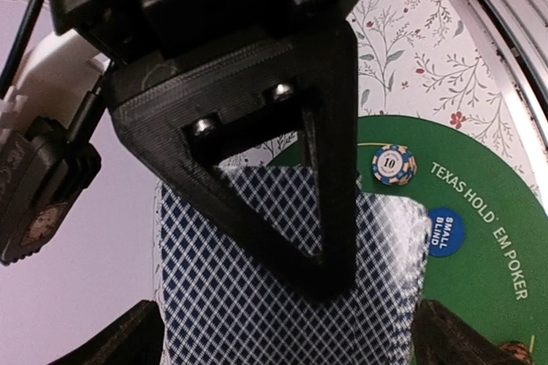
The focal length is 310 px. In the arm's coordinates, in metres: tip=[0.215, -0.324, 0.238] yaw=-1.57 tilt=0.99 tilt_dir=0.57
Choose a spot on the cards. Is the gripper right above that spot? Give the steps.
Cards: pixel (272, 314)
Where the gripper would land: (288, 321)
Offset right in the image ≈ 0.001 m
Offset up in the image ≈ 0.003 m
Image right, in the arm's axes = (cos(yaw), sin(yaw)) = (cos(-1.57), sin(-1.57)) = (0.001, -1.000)
Image up, in the arm's axes = (-sin(yaw), cos(yaw)) = (1.000, 0.001)
Move = offset right · image right + offset up · image up = 0.001 · (0.001, -1.000) + 0.003 · (1.000, 0.001) = (0.003, -0.001) m
Target = tip + move = (0.215, -0.324) + (0.003, -0.001) = (0.218, -0.325) m
Length of the move = √(0.003² + (-0.001)²) = 0.003 m
Lined up (within 0.02 m)? 0.003 < 0.02, so yes
